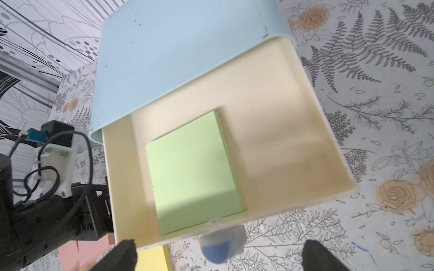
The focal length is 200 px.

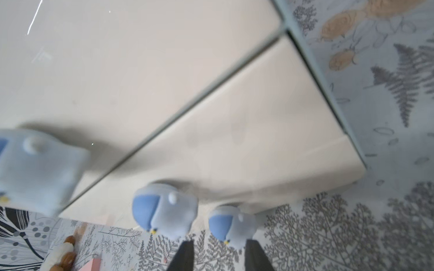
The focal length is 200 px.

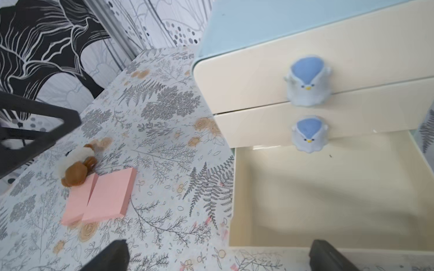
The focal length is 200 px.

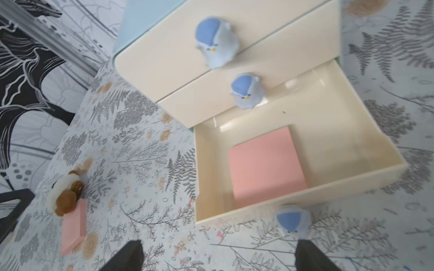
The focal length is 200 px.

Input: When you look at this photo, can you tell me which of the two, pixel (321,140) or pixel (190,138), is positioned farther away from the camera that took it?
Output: pixel (190,138)
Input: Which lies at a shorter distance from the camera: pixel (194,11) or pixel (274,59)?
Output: pixel (194,11)
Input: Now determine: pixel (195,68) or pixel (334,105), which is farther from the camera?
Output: pixel (334,105)
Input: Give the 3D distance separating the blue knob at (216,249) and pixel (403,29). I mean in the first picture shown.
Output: 30.2 cm
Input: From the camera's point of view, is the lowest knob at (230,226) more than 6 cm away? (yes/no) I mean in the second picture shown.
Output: yes
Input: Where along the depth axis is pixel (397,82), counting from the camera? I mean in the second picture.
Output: 12.6 cm
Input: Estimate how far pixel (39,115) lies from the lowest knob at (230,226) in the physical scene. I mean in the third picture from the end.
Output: 10.6 cm
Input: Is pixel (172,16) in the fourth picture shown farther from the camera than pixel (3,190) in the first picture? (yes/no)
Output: no
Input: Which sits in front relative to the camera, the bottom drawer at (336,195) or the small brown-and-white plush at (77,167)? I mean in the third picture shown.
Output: the bottom drawer
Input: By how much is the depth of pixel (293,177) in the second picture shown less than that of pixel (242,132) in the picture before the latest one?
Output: 10.0 cm
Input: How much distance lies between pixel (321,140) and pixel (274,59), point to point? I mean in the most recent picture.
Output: 9.8 cm
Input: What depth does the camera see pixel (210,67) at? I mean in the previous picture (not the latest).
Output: 15.2 cm
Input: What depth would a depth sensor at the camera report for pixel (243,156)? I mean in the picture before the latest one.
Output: 25.1 cm
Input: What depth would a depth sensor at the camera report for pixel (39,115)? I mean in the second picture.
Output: 6.4 cm
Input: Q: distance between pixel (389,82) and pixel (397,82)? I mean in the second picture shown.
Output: 0.4 cm
